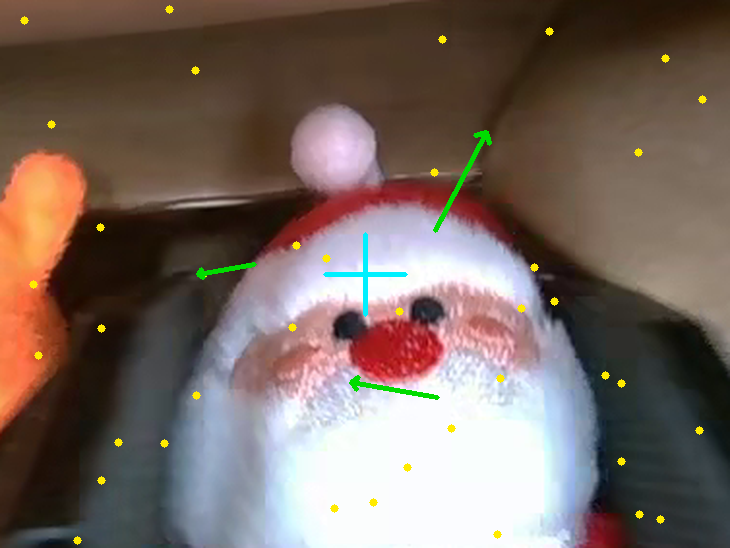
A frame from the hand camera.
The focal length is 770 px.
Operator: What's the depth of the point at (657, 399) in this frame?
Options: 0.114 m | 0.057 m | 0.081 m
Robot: 0.081 m
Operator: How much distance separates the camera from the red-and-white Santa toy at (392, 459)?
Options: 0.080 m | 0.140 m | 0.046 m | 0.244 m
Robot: 0.080 m
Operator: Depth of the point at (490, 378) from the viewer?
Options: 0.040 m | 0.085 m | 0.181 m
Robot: 0.085 m
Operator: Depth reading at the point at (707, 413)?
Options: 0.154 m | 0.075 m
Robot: 0.075 m
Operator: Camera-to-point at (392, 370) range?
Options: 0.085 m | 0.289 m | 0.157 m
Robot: 0.085 m
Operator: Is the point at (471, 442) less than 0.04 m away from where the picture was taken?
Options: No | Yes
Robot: No
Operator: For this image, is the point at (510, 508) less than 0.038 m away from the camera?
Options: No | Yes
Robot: No
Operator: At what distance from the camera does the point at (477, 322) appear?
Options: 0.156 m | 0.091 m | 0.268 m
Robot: 0.091 m
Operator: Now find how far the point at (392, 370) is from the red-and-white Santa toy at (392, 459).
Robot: 0.010 m.
